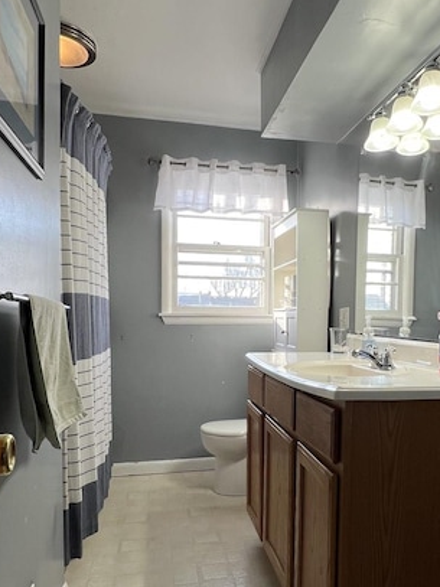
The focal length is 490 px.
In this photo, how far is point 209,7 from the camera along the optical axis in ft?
7.63

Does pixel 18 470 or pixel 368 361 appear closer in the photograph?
pixel 18 470

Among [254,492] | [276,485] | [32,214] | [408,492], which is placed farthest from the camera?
[254,492]

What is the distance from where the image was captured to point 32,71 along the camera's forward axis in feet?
4.98

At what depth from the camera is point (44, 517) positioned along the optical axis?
60.9 inches

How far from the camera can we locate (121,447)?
339 centimetres

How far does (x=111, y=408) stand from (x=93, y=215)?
1290mm

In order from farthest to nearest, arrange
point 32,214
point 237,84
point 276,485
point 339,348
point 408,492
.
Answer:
1. point 237,84
2. point 339,348
3. point 276,485
4. point 32,214
5. point 408,492

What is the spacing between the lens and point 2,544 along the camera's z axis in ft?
3.77

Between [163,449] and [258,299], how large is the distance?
1278mm

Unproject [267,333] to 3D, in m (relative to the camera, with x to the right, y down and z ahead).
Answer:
(0.37, 0.33, 3.59)

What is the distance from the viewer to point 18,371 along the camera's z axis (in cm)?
127

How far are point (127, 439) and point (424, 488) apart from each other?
2.54 metres

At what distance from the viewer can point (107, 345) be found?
2.92 meters

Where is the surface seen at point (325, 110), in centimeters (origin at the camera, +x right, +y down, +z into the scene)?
(53, -86, 243)

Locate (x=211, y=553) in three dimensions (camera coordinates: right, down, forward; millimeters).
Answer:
(-33, 1235, 2195)

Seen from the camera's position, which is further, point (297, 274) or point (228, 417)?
point (228, 417)

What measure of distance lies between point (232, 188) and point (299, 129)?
2.89 feet

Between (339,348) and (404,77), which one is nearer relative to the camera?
(404,77)

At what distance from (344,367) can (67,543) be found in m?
1.46

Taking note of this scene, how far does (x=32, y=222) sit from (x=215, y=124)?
91.8 inches

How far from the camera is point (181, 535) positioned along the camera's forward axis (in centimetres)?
240

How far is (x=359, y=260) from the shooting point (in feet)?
8.15
